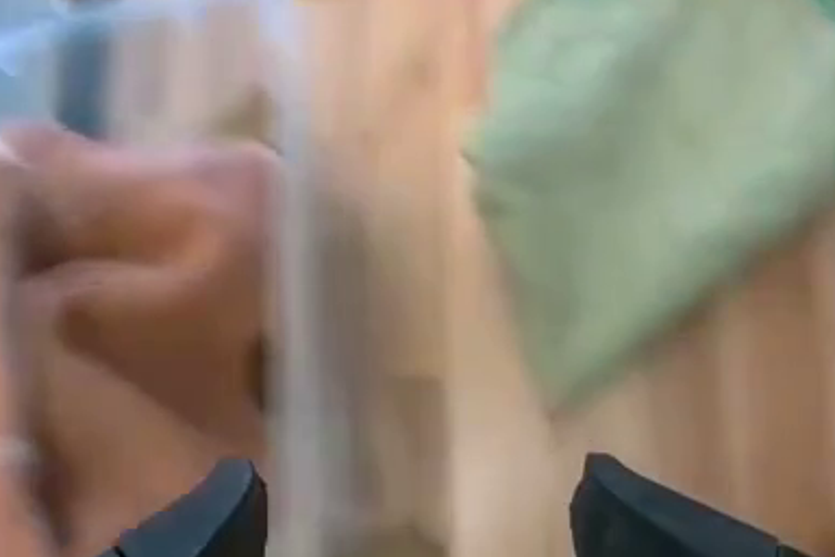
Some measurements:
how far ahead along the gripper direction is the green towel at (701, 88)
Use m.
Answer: 0.251
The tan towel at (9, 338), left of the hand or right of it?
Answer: left
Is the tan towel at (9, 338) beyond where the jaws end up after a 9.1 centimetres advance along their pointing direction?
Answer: Yes
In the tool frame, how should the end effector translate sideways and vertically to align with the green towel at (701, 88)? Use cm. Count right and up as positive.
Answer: [15.0, 6.8]
